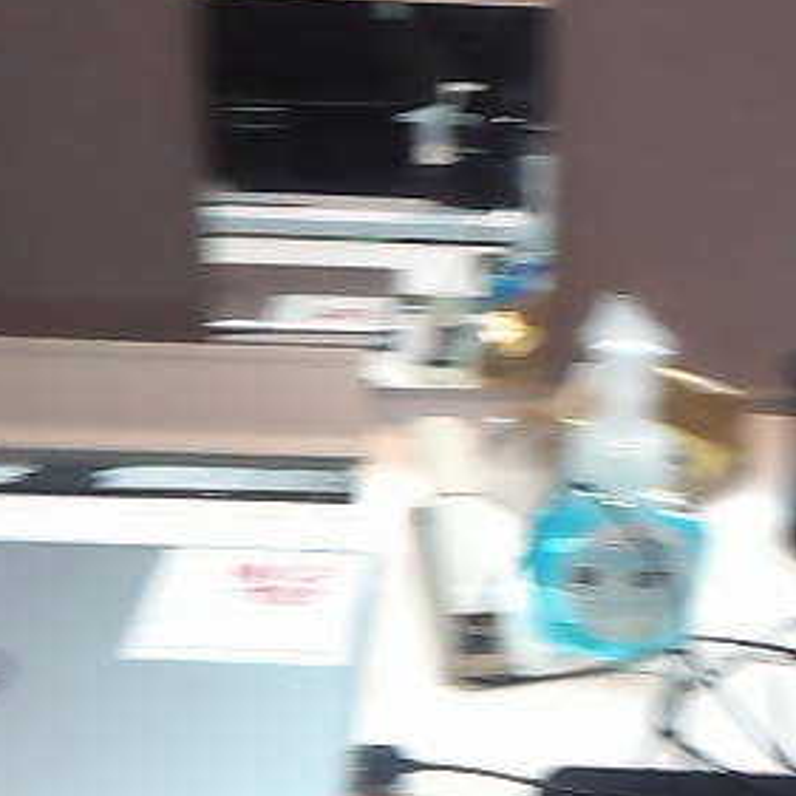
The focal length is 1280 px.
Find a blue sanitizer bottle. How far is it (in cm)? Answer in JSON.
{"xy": [616, 542], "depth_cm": 56.1}
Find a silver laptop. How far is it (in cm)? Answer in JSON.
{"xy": [18, 740], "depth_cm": 48.3}
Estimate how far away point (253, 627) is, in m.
0.56
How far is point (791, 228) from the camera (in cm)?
77.9
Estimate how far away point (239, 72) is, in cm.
72.7
